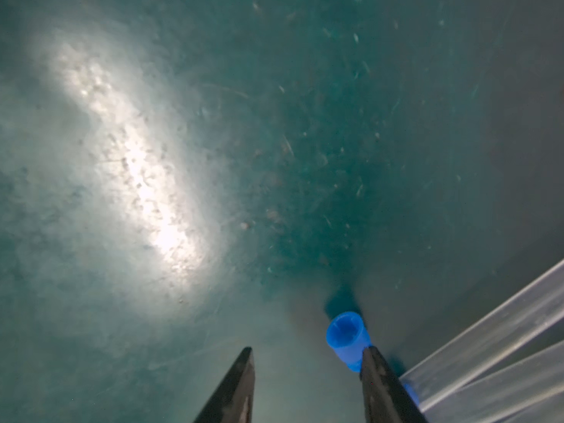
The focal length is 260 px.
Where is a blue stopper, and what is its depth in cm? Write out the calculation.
Position in the image: (348, 338)
Edge pixels: (336, 353), (366, 329)
Apparent size = sqrt((366 - 336)**2 + (353 - 329)**2) = 38 px
True size ~ 1.5 cm
Depth = focal length * true size / apparent size = 260 * 1.5 / 38 = 10.3 cm
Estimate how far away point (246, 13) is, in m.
0.08
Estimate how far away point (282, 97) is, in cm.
8.9
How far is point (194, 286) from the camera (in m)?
0.11
